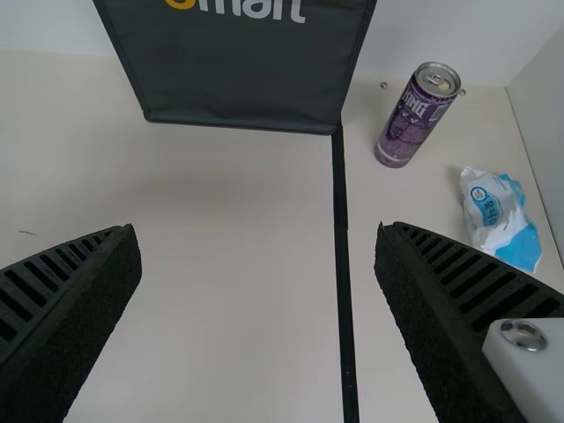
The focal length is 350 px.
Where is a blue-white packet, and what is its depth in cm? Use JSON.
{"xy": [500, 216], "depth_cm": 44.1}
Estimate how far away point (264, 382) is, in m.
0.39
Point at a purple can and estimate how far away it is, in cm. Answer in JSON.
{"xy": [415, 115], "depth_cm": 41.9}
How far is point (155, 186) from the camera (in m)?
0.48
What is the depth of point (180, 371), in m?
0.39
